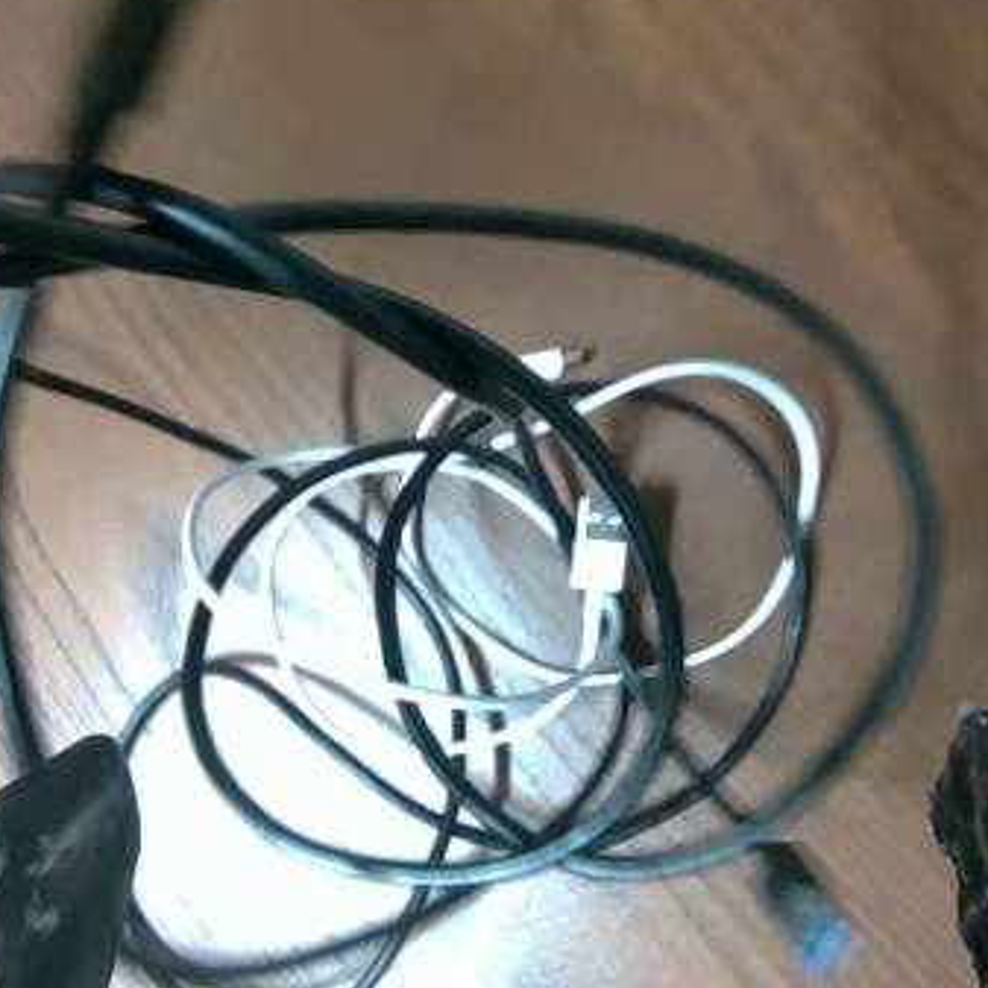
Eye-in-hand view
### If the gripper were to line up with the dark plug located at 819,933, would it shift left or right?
Right.

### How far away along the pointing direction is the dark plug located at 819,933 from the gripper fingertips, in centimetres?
Approx. 11.8 cm.

